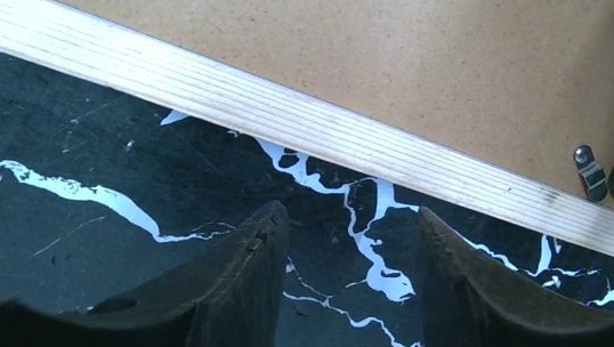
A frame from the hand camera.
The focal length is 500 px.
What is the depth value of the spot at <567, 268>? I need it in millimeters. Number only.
192
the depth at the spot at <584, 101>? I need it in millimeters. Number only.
159
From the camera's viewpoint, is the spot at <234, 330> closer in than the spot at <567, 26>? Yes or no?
Yes
